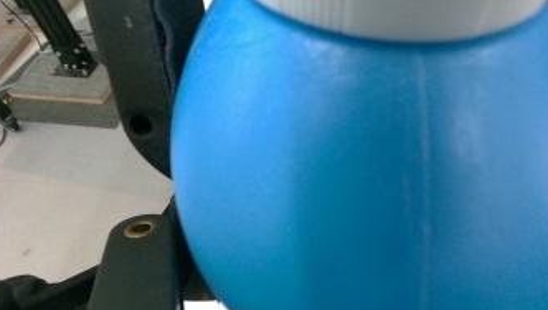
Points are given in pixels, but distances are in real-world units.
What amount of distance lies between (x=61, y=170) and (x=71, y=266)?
368 millimetres

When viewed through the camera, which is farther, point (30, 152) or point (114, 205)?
point (30, 152)

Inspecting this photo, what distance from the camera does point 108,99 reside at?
144.4 centimetres

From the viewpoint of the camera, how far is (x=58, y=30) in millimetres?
1418

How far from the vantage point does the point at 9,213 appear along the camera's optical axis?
1171 mm

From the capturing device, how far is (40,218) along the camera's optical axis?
114.8 cm

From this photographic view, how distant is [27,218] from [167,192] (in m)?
0.43

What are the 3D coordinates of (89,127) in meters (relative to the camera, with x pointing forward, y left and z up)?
(1.370, 0.676, 0.102)

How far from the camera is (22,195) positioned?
47.51 inches

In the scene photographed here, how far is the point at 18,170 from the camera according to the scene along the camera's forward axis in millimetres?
1272

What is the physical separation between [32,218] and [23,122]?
0.46 meters

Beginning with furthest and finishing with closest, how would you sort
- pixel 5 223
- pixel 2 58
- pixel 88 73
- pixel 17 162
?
1. pixel 2 58
2. pixel 88 73
3. pixel 17 162
4. pixel 5 223

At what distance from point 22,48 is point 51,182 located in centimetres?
87.7

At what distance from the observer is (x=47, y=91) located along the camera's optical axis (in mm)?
1481

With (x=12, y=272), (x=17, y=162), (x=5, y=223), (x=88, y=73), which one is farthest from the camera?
(x=88, y=73)

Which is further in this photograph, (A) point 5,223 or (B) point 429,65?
(A) point 5,223

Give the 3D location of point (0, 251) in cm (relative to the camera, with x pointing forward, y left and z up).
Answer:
(109.3, 78.1, -27.6)

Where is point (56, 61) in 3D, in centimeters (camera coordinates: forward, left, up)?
(159.7, 93.2, 40.4)

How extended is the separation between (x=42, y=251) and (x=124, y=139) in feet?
1.40

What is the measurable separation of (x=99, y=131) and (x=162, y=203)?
17.33 inches

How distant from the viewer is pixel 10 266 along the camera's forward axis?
1061mm

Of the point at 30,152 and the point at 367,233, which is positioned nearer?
the point at 367,233

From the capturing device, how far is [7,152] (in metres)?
1.33
